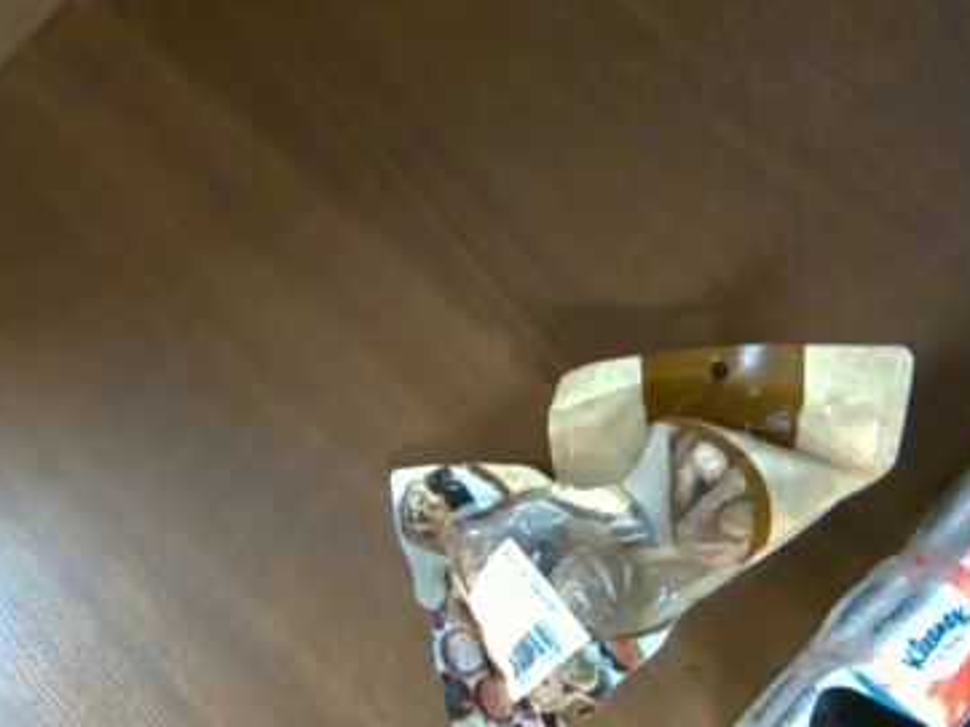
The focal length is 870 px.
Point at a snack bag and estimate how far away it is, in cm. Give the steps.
Location: (714, 441)
Endpoints: (431, 632), (910, 363)
Apparent size = √((910 − 431)² + (632 − 363)²) = 549 px
Actual size ≈ 20.6 cm
Depth = focal length × actual size / apparent size = 870 × 20.6 / 549 = 32.6 cm
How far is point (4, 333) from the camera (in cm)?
45.9
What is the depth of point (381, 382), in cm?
42.4
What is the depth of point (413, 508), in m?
0.40
